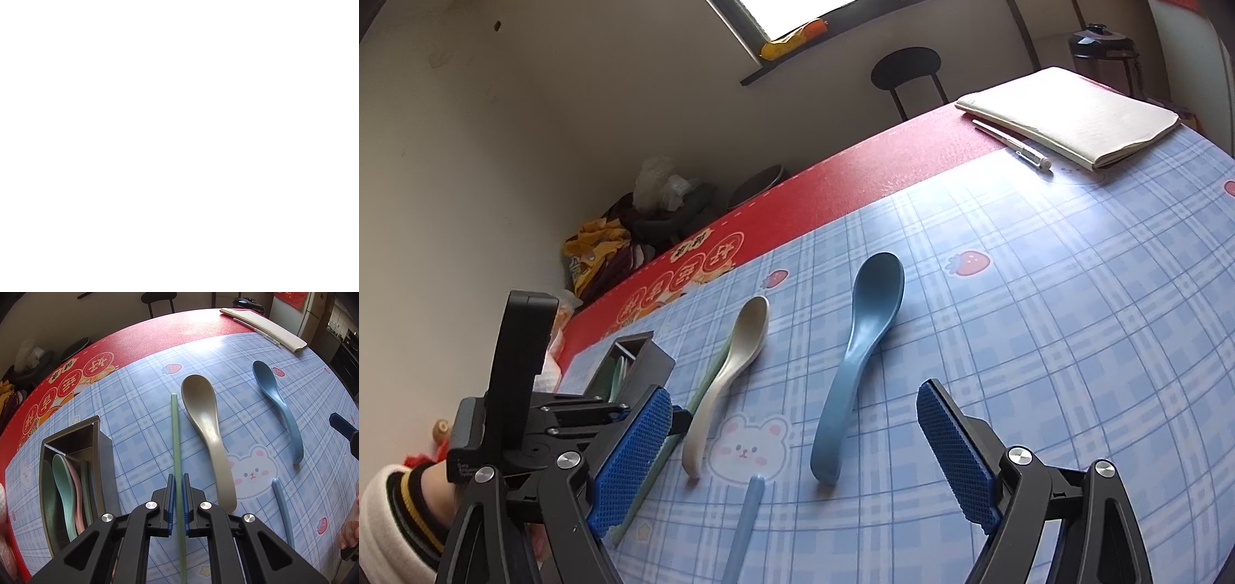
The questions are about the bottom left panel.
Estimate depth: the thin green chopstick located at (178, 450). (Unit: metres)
0.140 metres from the camera.
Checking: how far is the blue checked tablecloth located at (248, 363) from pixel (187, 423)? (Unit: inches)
Looks like 6.0 inches.
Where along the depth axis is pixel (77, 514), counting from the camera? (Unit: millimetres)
Estimated at 99 millimetres.
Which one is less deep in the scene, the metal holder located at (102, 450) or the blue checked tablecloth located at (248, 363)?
The closer one is the metal holder.
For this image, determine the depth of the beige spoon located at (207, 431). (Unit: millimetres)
It's roughly 131 millimetres from the lens.
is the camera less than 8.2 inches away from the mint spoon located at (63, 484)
yes
